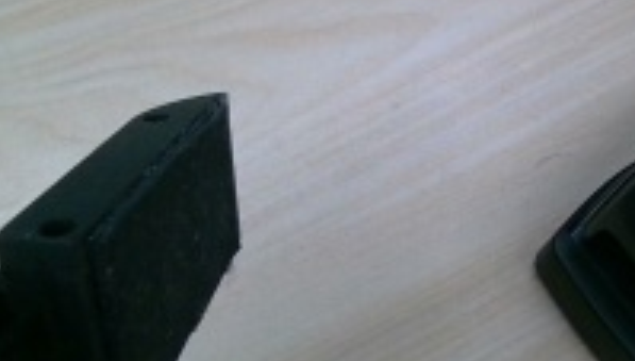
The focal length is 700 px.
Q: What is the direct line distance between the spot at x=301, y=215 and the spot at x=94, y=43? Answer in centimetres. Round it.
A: Straight line: 8 centimetres.
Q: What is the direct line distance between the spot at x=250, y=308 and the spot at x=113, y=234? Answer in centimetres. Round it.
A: Straight line: 12 centimetres.
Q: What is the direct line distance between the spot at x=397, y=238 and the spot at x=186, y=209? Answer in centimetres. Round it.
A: Straight line: 11 centimetres.
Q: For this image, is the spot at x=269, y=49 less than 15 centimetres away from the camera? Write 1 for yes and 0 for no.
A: 0
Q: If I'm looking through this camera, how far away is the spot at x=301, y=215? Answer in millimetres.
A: The depth is 196 millimetres.
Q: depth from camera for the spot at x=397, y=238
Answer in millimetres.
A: Its depth is about 192 millimetres.
